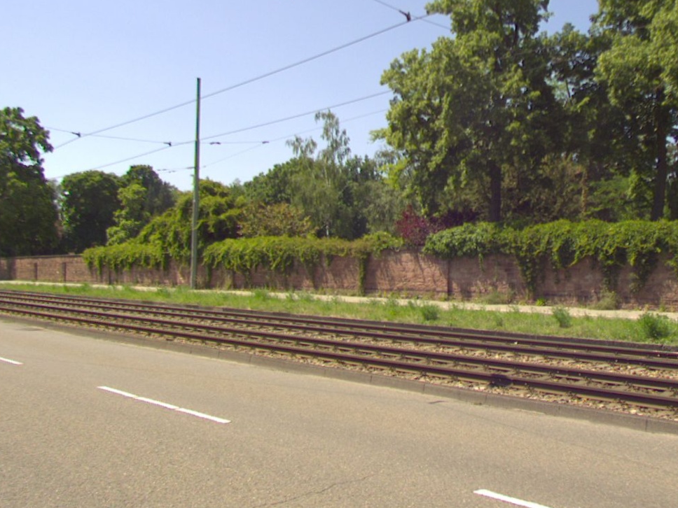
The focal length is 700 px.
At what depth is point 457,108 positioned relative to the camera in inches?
1019

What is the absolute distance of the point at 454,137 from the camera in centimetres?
2637

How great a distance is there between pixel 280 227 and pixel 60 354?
27.2 meters

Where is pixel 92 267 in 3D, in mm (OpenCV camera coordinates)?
(-17240, 941, 51874)

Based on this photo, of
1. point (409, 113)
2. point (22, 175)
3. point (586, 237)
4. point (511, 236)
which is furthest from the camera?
point (22, 175)

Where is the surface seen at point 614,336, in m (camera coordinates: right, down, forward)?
(5.53, 1.61, 13.50)

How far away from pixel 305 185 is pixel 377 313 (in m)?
37.1

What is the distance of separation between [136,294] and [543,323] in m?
21.2

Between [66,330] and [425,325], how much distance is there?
27.7 ft

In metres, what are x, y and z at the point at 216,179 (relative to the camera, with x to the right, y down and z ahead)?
(-7.24, -4.38, 43.01)

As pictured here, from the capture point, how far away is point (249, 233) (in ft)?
127

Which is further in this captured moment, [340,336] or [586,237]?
[586,237]

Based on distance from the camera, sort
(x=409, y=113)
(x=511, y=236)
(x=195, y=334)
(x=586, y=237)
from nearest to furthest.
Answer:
(x=195, y=334) < (x=586, y=237) < (x=511, y=236) < (x=409, y=113)

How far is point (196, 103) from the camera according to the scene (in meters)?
40.5

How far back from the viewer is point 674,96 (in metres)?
25.4

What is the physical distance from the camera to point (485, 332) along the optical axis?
1508 centimetres

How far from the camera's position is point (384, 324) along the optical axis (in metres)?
17.6

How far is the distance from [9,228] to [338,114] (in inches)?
1553

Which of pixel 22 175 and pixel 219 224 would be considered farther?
pixel 22 175

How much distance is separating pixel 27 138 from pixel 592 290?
65.8m

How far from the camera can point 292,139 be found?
5868 centimetres

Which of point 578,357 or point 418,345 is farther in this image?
point 418,345

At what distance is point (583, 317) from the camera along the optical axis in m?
15.4
